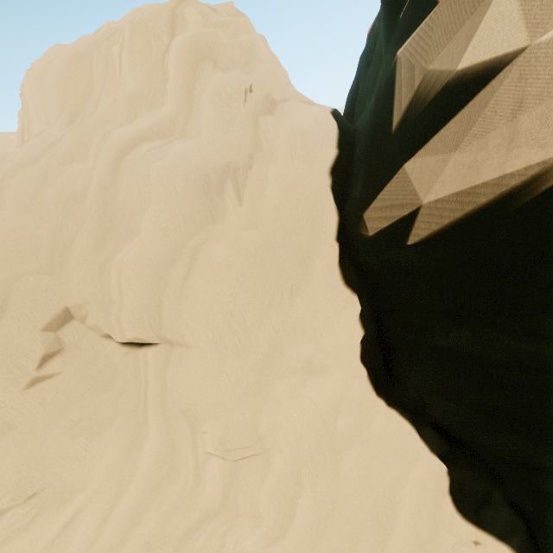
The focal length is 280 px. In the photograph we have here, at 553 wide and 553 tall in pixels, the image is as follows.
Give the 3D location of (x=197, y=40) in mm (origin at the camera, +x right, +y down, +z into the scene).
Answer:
(-1836, -5489, 6422)

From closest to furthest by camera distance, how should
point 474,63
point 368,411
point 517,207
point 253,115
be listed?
point 474,63 < point 517,207 < point 253,115 < point 368,411

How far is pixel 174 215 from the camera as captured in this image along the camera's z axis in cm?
587

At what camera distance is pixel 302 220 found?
630cm

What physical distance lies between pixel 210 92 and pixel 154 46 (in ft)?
6.93

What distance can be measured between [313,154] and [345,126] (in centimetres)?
129

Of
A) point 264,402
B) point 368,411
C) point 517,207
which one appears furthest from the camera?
point 368,411

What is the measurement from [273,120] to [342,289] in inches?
168

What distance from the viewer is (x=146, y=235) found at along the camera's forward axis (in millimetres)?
6004

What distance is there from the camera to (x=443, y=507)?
751cm

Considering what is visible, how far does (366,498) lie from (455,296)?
17.2 ft

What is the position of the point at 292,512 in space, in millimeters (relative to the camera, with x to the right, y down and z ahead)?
(349, 5158, 6035)

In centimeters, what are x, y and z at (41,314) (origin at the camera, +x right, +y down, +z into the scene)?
(-520, 85, 611)

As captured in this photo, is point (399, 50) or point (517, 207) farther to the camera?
point (399, 50)

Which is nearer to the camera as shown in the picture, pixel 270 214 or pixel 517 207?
pixel 517 207

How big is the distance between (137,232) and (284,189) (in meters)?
3.42

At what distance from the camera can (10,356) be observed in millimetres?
5750

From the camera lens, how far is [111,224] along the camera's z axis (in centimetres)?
627

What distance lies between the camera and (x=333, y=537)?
20.0 feet

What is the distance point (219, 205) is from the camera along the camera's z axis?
19.5ft

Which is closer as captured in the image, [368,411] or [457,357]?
[457,357]

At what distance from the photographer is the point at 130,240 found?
595cm

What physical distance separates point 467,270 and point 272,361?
400 centimetres
